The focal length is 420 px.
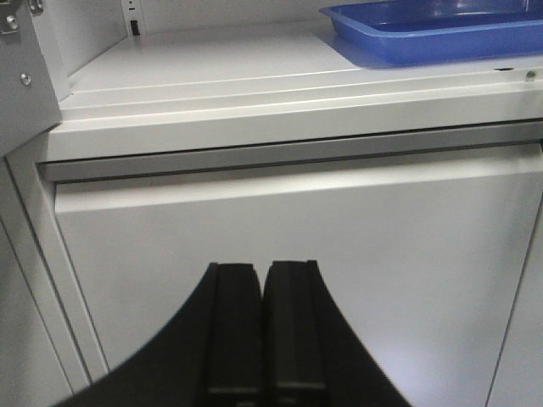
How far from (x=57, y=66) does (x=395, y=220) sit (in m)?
0.331

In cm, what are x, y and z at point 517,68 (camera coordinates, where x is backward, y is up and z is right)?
(-35.5, 9.8, 21.2)

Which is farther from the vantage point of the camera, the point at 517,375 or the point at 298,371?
the point at 517,375

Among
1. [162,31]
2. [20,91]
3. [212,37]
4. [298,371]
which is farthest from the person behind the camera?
[162,31]

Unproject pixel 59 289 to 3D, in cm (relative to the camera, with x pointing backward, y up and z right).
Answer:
(-40.4, -10.0, -19.5)

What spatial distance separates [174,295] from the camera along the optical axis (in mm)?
411

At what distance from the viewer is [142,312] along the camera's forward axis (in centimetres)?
42.1

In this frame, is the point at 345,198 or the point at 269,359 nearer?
the point at 269,359

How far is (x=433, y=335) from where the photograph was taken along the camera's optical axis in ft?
1.459

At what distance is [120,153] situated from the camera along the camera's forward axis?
1.121 ft

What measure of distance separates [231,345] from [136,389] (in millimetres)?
22

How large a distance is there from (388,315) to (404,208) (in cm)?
12.7

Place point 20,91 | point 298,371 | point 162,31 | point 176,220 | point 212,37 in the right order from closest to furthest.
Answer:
point 298,371 < point 20,91 < point 176,220 < point 212,37 < point 162,31

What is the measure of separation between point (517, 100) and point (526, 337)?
270mm

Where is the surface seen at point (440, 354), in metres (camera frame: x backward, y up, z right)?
(-0.459, -0.184, 0.192)

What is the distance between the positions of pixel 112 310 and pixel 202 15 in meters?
0.519

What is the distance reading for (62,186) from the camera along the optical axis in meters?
0.362

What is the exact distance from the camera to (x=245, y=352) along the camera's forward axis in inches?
3.19

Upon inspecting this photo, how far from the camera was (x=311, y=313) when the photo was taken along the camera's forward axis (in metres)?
0.093

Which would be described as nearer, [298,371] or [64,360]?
[298,371]

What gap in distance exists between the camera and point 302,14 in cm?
73.4

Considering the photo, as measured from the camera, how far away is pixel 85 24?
0.528 meters

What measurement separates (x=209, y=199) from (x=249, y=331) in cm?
28.3
